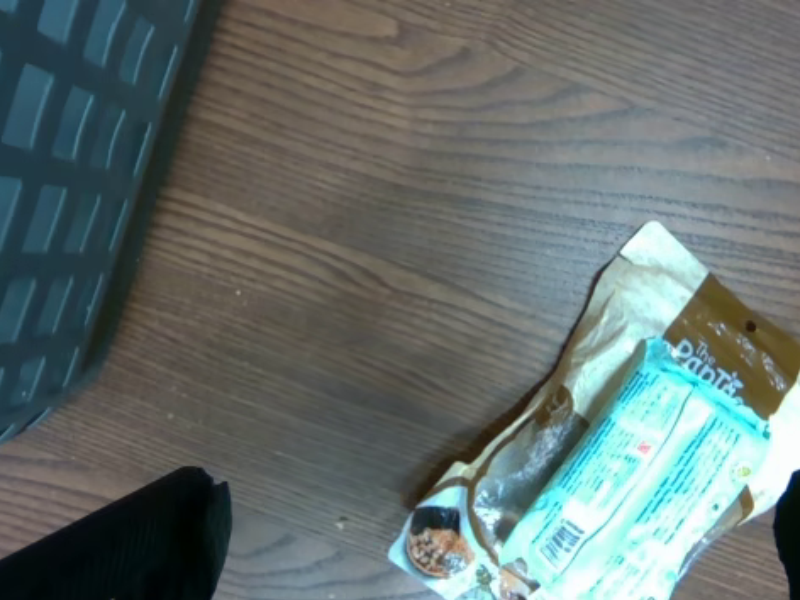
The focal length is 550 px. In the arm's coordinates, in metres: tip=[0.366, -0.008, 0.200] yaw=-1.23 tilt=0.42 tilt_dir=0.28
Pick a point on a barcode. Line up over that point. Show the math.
Barcode: at (561, 543)
Where the gripper would land: (471, 354)
Gap right in the picture ≈ 0.043 m
Gap up in the picture ≈ -0.081 m
Picture right, in the arm's axes = (cos(yaw), sin(yaw)) = (cos(-1.23), sin(-1.23)) = (0.334, -0.942)
Picture up, in the arm's axes = (-sin(yaw), cos(yaw)) = (0.942, 0.334)
Move = gap right * picture right + gap up * picture up = 0.043 * (0.334, -0.942) + (-0.081) * (0.942, 0.334) = (-0.062, -0.068) m
Target = tip + move = (0.366, -0.008) + (-0.062, -0.068) = (0.304, -0.076) m
Length of the move = sqrt((-0.062)^2 + (-0.068)^2) = 0.092 m
Lined up already (within 0.02 m)? 0.092 >= 0.02, so no
